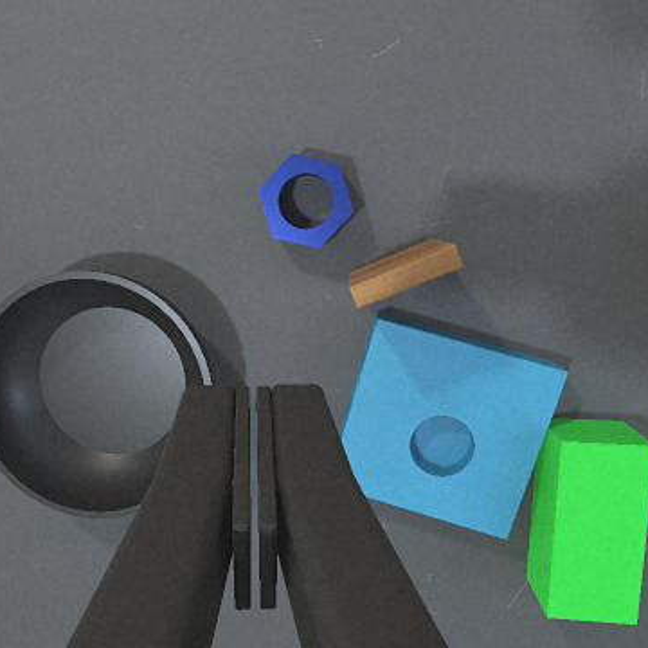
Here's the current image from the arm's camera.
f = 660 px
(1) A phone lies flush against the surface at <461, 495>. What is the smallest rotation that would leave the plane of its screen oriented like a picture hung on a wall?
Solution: 90 degrees
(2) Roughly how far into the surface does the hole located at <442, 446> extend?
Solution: 1.0 centimetres
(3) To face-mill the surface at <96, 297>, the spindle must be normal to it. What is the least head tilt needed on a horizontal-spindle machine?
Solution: 48 degrees
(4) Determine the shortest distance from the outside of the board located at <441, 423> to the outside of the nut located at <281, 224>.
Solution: 3.5 centimetres
